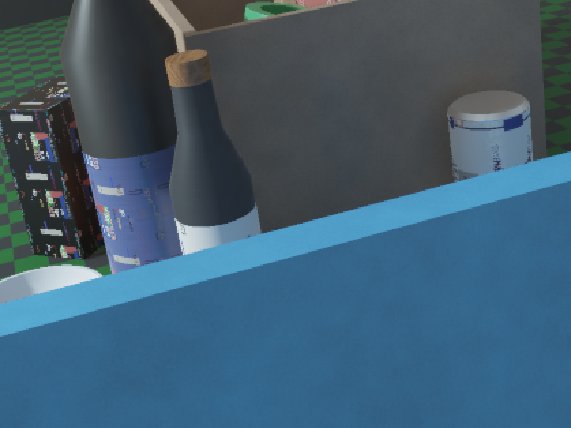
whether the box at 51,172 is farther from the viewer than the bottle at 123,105 Yes.
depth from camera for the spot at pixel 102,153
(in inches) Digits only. 29.0
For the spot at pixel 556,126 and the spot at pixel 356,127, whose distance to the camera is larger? spot at pixel 556,126
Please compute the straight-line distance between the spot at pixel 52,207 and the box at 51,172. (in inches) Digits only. 1.5
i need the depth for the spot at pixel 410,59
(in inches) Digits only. 32.6
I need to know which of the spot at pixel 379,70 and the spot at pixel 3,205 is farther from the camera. spot at pixel 3,205
